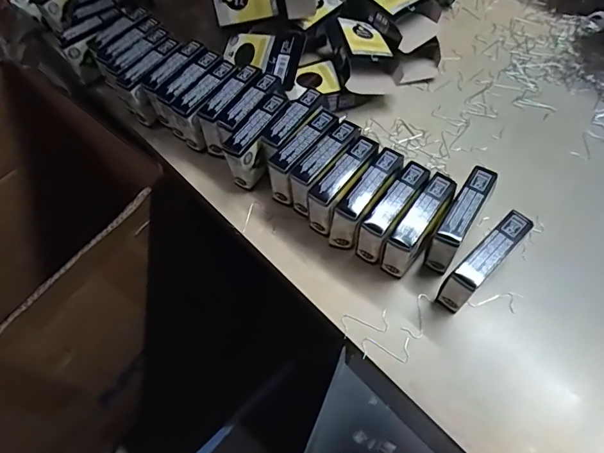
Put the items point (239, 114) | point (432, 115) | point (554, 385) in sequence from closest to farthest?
point (554, 385)
point (239, 114)
point (432, 115)

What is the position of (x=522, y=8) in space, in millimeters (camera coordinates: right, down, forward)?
(257, -255, 504)

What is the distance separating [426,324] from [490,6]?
39.7cm

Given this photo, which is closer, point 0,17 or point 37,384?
point 37,384

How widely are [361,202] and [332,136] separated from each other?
0.066m

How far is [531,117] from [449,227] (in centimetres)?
19.7

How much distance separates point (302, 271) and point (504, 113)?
0.865 feet

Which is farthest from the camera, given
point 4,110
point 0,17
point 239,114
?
point 0,17

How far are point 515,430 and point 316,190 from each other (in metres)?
0.222

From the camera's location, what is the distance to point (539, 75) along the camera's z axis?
1.490 ft

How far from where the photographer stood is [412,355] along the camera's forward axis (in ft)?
1.073

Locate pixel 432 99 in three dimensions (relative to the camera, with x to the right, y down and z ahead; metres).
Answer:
(0.135, -0.131, 0.445)

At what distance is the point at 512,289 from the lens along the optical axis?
34.8cm

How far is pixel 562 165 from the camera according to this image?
0.403m

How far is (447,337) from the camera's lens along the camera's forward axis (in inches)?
13.14

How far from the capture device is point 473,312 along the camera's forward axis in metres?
0.342

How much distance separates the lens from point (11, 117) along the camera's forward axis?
685 mm

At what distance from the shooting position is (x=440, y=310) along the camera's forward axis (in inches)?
13.53

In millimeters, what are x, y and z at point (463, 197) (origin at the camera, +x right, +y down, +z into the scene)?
(122, -22, 328)

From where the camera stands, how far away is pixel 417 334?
334 mm

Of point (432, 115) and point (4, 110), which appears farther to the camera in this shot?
point (4, 110)

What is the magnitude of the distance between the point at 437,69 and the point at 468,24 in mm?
92

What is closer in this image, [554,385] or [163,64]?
[554,385]
